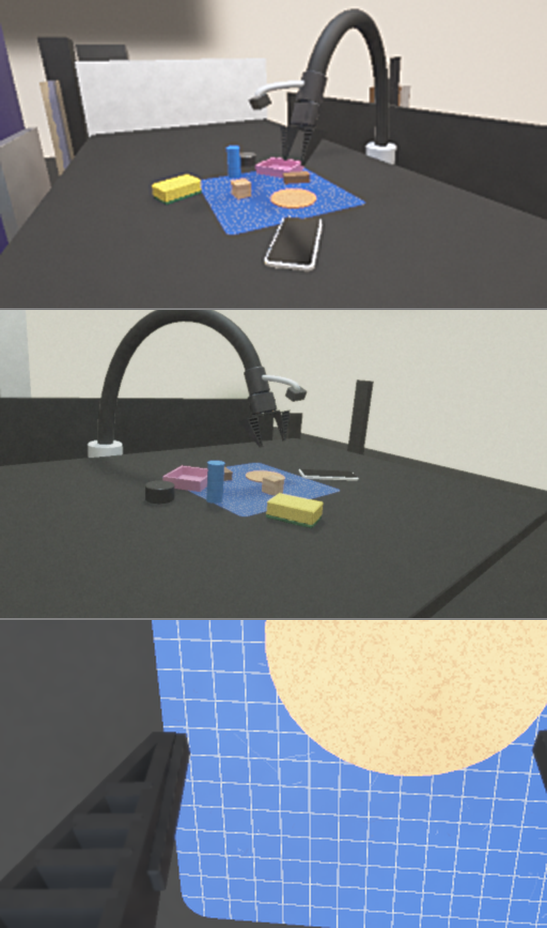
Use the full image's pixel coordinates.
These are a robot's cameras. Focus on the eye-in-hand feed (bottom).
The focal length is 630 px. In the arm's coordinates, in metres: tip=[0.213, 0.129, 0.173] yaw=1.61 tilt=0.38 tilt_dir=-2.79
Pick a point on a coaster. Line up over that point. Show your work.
Coaster: at (417, 632)
Going straight down, the gripper lands at: (374, 627)
Gap right in the image ≈ 0.014 m
Gap up in the image ≈ -0.002 m
Image right, in the arm's axes = (cos(yaw), sin(yaw)) = (cos(1.61), sin(1.61)) = (-0.039, 0.999)
Image up, in the arm's axes = (-sin(yaw), cos(yaw)) = (-0.999, -0.039)
Move = gap right × image right + gap up × image up = 0.014 × (-0.039, 0.999) + (-0.002) × (-0.999, -0.039) = (0.001, 0.014) m
Goal = tip + move = (0.213, 0.129) + (0.001, 0.014) = (0.214, 0.143) m
Length of the move = √(0.001² + 0.014²) = 0.014 m
Lined up already (within 0.02 m)? 0.014 < 0.02, so yes
